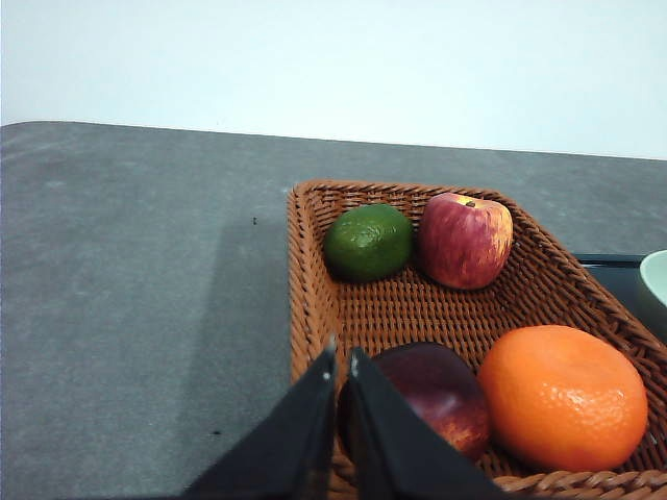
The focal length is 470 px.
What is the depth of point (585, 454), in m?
0.20
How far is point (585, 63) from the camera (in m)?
0.70
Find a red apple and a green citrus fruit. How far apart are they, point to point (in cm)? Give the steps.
Red apple: at (464, 236), depth ≈ 34.0 cm
Green citrus fruit: at (369, 240), depth ≈ 34.3 cm
Offset in the image plane ≈ 6.8 cm
Depth offset = 34.3 − 34.0 = 0.3 cm
Total distance = √(offset in the image plane² + depth offset²) = √(6.8² + 0.3²) = 6.8 cm
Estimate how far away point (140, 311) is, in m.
0.34
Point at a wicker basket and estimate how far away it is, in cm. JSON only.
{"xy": [543, 285], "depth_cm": 33.7}
